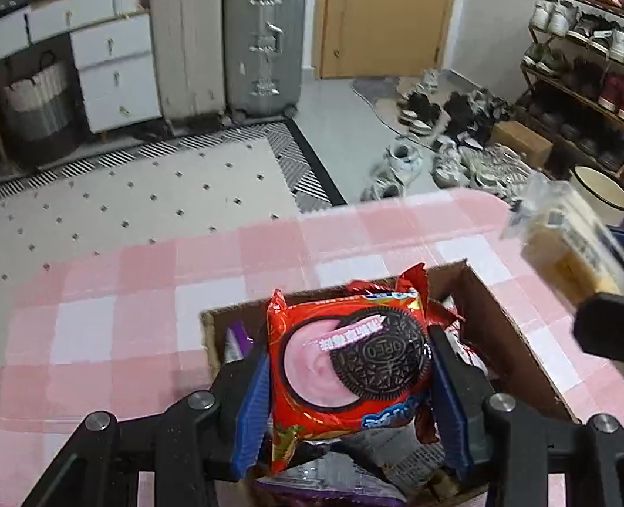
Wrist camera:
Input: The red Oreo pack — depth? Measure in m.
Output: Maybe 0.10 meters.
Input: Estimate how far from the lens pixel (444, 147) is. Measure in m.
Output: Maybe 1.80 meters.
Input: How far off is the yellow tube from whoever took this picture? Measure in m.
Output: I can't spot any yellow tube.
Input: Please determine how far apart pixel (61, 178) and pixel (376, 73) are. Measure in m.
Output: Somewhere around 2.53 meters.
